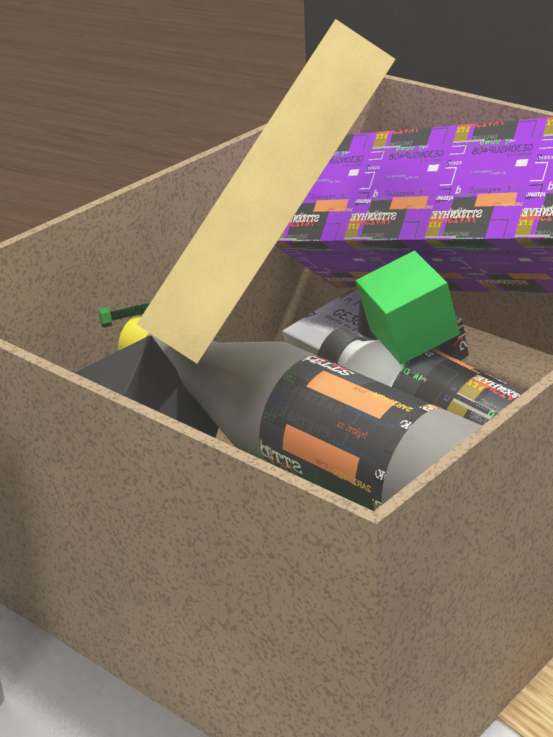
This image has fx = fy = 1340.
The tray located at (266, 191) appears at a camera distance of 59 cm.
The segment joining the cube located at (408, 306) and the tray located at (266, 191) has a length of 13 cm.
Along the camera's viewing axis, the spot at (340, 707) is 55 cm out.
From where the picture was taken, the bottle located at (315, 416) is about 64 cm away.
